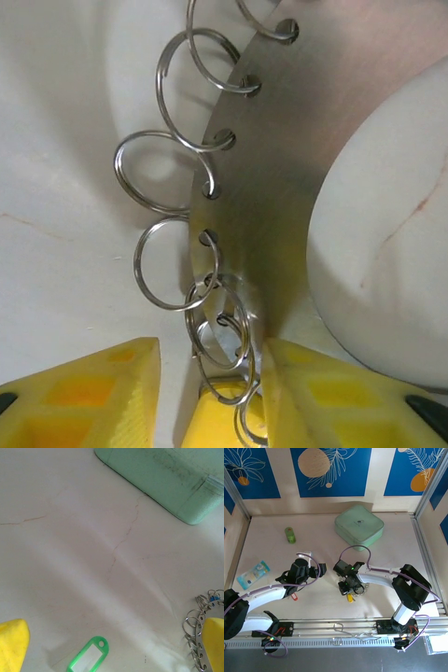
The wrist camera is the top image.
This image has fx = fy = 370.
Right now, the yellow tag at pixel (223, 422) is 2.9 cm from the gripper tips.
